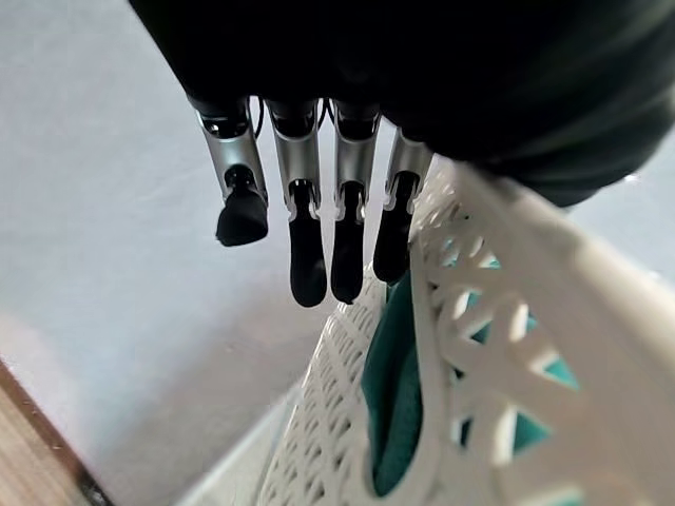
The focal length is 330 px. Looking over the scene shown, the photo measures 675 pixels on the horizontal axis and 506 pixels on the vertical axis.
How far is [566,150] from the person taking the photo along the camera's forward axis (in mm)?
83

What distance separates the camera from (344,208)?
13.7 cm

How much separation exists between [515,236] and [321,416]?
4.13 inches

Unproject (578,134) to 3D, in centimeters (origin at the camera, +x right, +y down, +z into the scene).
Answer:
(5.5, -3.3, 7.8)

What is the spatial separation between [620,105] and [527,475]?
76 mm

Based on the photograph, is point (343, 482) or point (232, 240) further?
point (232, 240)

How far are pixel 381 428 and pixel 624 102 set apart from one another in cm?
9.5

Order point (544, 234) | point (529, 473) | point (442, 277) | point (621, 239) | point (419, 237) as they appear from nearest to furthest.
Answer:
1. point (529, 473)
2. point (544, 234)
3. point (442, 277)
4. point (419, 237)
5. point (621, 239)

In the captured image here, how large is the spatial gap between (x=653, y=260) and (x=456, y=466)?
0.542 m

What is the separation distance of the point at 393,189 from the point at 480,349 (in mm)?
79

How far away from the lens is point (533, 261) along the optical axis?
0.073 meters

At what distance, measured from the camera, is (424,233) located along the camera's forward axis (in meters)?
0.119

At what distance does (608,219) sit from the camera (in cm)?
44.0

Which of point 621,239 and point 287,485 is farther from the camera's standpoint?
point 621,239

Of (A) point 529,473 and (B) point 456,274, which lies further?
(B) point 456,274

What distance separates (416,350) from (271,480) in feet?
0.497

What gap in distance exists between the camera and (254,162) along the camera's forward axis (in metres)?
0.115

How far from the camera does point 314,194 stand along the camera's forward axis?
13.5 cm

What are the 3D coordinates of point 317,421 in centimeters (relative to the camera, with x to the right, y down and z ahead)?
(-1.1, 6.4, 14.2)

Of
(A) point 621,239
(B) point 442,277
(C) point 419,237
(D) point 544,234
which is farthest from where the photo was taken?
(A) point 621,239

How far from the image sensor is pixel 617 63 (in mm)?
62

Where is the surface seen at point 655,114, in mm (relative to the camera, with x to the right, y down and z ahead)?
(69, -35, 72)

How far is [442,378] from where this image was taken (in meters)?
0.076
